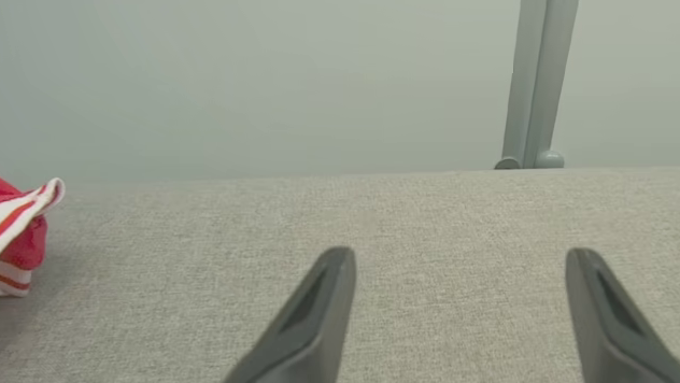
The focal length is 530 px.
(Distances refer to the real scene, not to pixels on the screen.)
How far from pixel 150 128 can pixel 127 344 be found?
1.381 ft

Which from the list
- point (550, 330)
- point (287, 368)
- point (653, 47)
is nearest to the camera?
point (287, 368)

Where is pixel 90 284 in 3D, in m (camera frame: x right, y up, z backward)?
(-0.110, -0.042, -0.256)

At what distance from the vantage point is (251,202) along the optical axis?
1.041 ft

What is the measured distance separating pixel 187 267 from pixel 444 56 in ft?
1.36

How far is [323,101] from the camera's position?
60.0 centimetres

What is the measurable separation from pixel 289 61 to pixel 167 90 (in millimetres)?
128

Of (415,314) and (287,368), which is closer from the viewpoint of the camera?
(287,368)

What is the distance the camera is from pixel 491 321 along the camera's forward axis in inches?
8.59

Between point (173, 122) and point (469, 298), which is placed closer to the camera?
point (469, 298)

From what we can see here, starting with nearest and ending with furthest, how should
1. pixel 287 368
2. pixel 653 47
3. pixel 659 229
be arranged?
pixel 287 368
pixel 659 229
pixel 653 47

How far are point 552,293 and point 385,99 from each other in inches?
15.86

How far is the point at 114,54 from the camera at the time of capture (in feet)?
1.86

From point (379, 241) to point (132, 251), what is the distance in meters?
0.12

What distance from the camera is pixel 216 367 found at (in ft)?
0.68

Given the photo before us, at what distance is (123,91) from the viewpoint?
587 millimetres

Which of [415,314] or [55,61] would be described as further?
[55,61]

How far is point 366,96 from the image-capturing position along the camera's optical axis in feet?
1.97

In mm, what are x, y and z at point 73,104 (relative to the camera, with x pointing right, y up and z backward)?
(-262, 85, -590)

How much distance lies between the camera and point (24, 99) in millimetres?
583

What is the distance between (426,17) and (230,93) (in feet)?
0.72

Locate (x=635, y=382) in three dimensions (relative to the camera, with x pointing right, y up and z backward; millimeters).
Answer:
(44, -29, -71)

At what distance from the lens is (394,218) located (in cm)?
29.2
